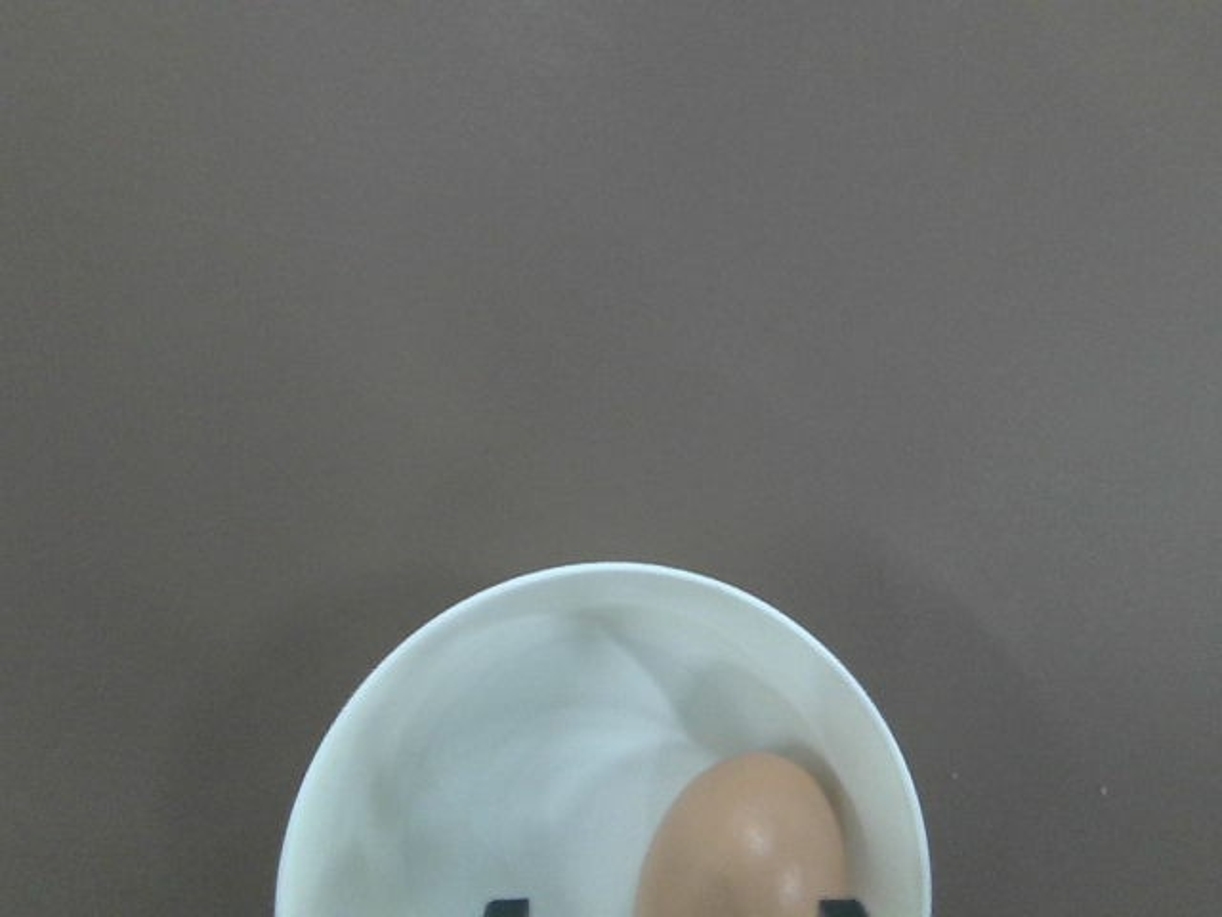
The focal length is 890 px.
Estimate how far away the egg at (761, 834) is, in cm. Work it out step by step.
Physical size ≈ 3.8 cm
Edges: (657, 834), (842, 834)
Apparent size = 842 - 657 = 185 px
Depth = focal length · physical size / apparent size = 890 · 3.8 / 185 = 18.3 cm
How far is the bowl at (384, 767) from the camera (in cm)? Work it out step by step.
Physical size ≈ 10.7 cm
Edges: (323, 740), (894, 740)
Apparent size = 894 - 323 = 571 px
Depth = focal length · physical size / apparent size = 890 · 10.7 / 571 = 16.7 cm
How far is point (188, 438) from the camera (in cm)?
20.4
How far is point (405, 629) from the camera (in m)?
0.205
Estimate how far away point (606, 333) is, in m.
0.220
